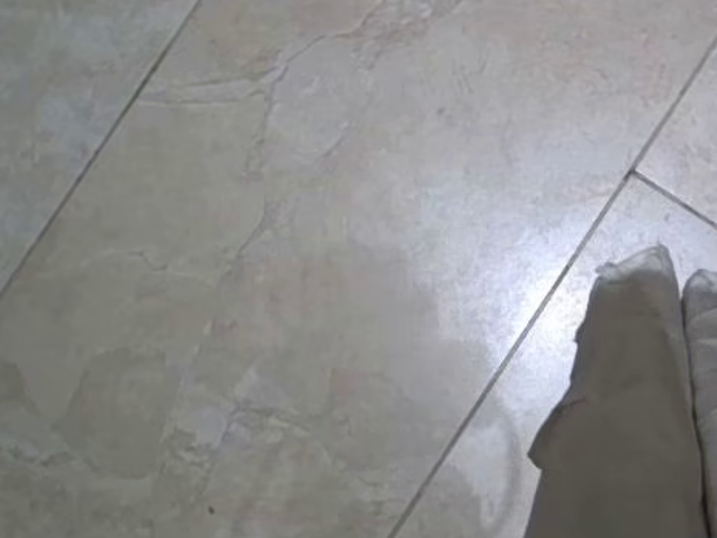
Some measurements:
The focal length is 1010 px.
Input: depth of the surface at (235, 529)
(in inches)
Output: Around 29.0 in.
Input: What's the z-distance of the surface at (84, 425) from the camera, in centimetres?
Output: Around 77.0 cm.
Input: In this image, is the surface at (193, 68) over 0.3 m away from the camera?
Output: Yep.
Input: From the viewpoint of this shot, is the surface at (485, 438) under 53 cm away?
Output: Nope.
